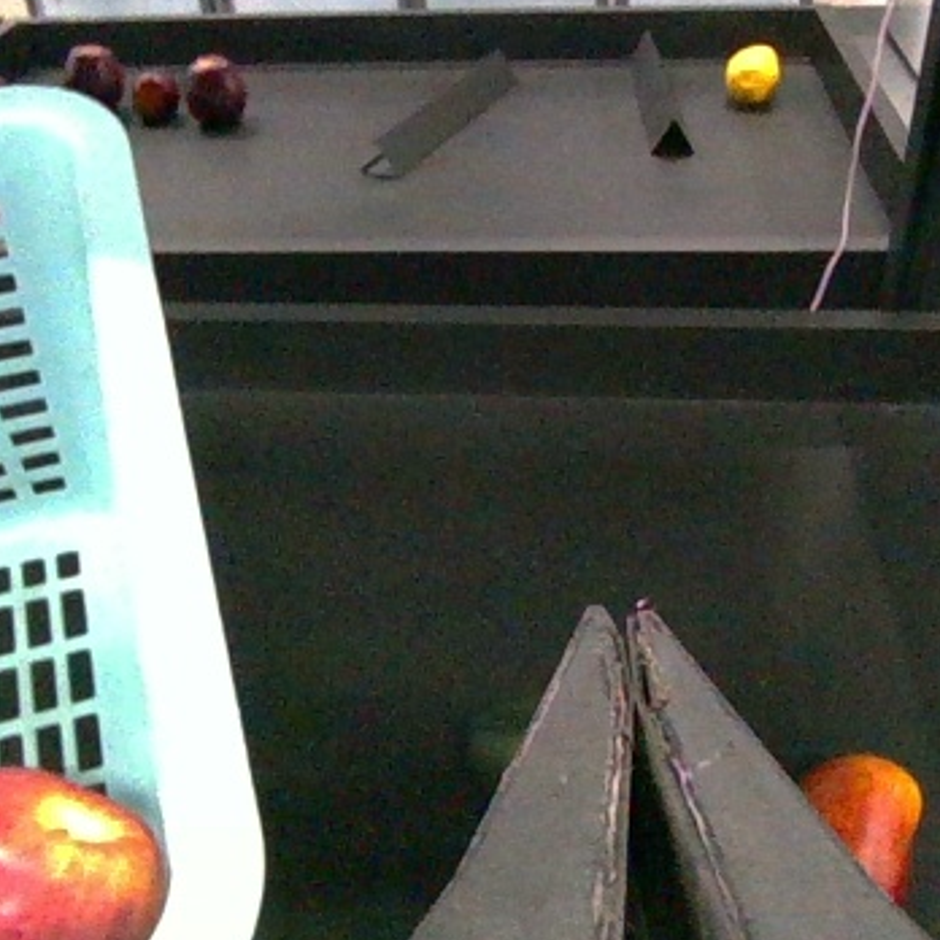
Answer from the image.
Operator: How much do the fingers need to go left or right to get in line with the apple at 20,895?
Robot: 0.153 metres to the left or so.
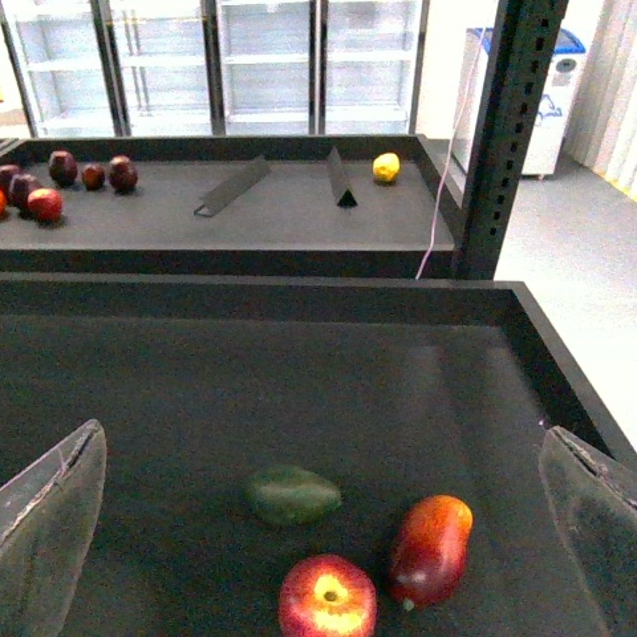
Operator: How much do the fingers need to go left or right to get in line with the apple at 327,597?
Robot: 0.030 metres to the right or so.
